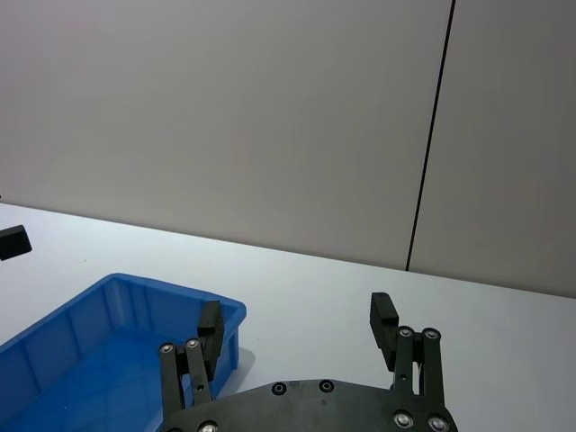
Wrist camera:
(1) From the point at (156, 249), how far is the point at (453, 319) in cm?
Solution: 47.7 centimetres
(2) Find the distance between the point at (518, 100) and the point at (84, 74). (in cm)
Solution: 68.2 centimetres
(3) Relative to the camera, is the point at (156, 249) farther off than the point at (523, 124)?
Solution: yes
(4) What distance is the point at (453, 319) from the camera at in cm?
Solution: 45.6 centimetres
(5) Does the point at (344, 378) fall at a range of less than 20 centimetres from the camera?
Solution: no
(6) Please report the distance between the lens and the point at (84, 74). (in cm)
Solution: 62.0 centimetres
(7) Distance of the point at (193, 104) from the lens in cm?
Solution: 58.7 centimetres
